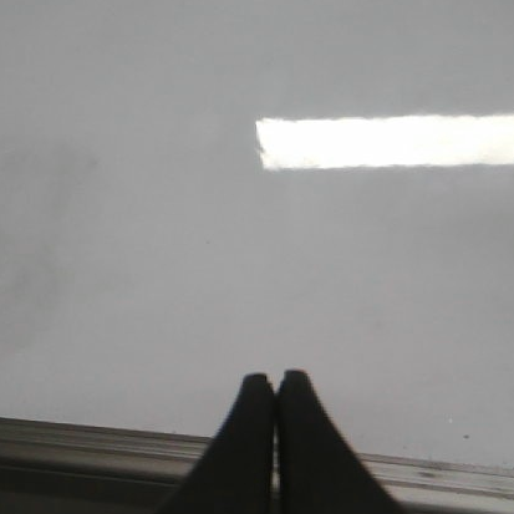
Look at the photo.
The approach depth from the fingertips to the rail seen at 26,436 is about 0.138 m.
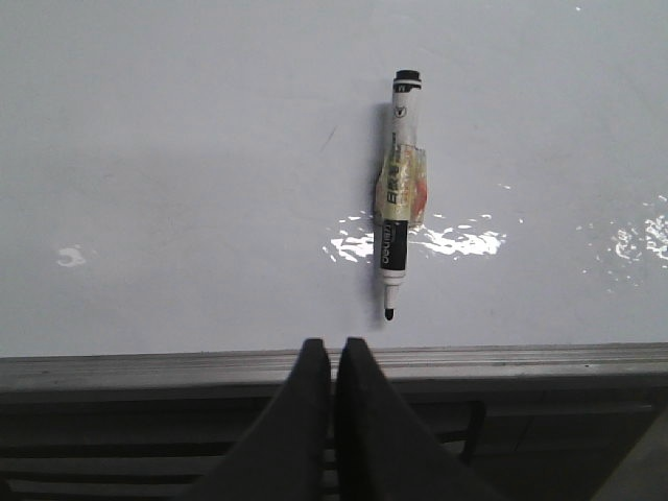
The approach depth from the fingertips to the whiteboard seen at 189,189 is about 0.184 m.
